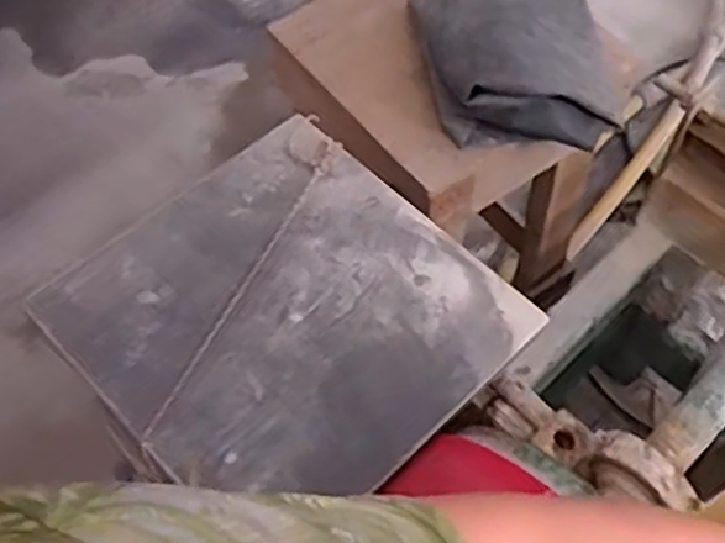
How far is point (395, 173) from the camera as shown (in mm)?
776

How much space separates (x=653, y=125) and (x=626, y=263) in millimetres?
485

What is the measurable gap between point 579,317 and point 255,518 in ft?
2.373

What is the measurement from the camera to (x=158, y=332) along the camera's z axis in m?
0.649

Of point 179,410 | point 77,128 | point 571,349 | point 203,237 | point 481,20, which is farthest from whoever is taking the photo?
point 77,128

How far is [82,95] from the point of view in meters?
1.305

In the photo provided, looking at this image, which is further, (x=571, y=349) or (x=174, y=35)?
(x=174, y=35)

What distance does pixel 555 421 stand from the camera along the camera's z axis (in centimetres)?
72.4

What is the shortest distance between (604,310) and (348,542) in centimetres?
72.1

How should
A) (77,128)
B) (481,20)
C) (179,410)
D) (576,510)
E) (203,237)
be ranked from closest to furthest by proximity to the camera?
1. (576,510)
2. (179,410)
3. (203,237)
4. (481,20)
5. (77,128)

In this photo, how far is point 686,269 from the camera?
3.352 feet

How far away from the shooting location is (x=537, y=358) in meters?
0.917

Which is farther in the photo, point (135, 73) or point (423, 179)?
point (135, 73)

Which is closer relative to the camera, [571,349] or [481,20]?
[481,20]

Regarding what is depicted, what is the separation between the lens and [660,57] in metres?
1.367

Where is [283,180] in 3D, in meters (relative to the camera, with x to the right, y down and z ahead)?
(-0.067, -0.077, 0.703)

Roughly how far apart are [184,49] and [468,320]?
861mm

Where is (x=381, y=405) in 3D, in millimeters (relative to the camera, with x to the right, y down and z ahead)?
(14, 103, 634)

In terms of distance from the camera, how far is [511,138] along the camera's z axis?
30.32 inches

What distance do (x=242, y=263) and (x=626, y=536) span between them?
0.385 metres

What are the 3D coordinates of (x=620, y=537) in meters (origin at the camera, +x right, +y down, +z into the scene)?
(0.118, 0.122, 0.383)

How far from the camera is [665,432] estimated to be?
677 millimetres

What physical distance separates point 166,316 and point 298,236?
0.414 feet
